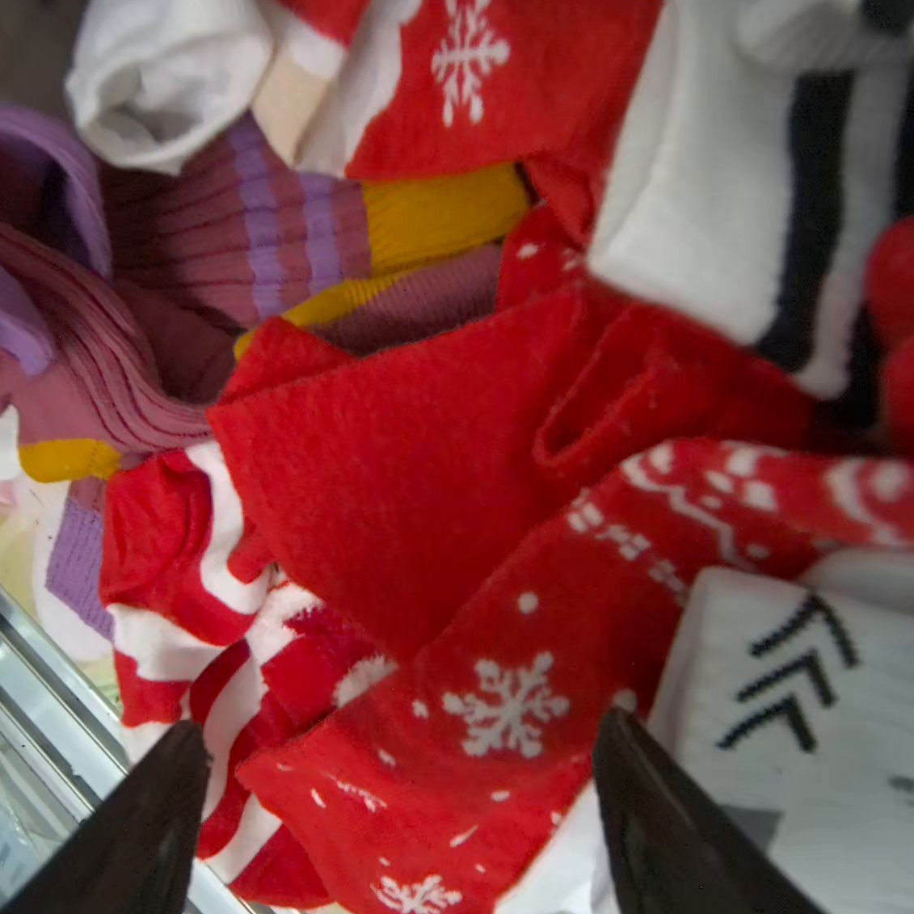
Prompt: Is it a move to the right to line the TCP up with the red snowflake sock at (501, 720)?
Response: yes

